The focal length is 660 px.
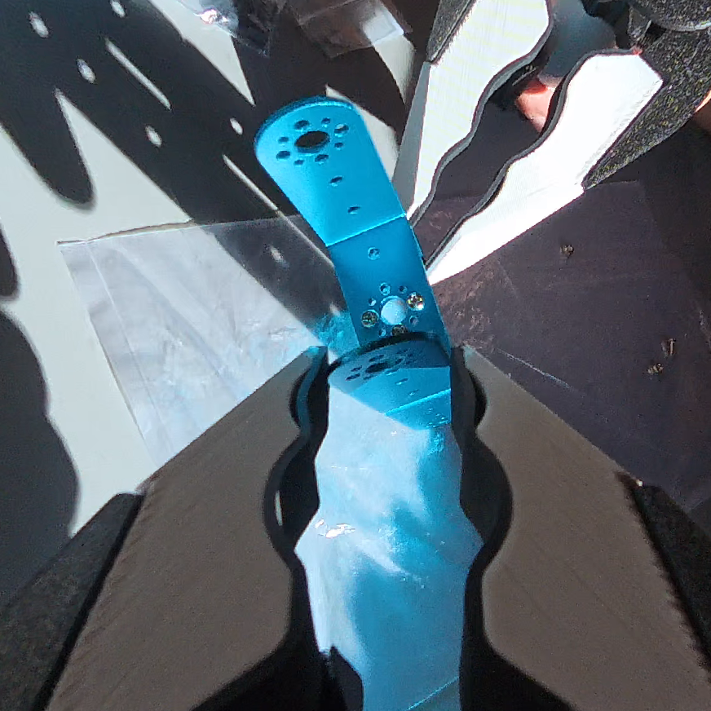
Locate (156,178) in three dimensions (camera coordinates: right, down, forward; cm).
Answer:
(-6.7, -5.8, 23.7)

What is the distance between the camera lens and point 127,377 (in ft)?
0.67

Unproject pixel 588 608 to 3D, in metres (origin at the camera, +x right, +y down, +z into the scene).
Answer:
(0.027, 0.030, 0.072)

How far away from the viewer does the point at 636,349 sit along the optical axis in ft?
1.07

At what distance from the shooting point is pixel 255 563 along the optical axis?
0.08 meters

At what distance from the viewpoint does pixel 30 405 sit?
0.19m

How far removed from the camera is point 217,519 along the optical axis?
3.45 inches

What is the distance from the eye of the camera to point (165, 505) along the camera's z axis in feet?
0.30

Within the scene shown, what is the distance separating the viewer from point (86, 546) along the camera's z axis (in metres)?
0.08

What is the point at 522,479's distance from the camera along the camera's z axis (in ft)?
0.30

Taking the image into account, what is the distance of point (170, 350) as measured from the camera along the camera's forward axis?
0.21m

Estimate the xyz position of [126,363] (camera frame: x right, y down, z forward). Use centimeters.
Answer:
(-6.9, 0.4, 20.6)
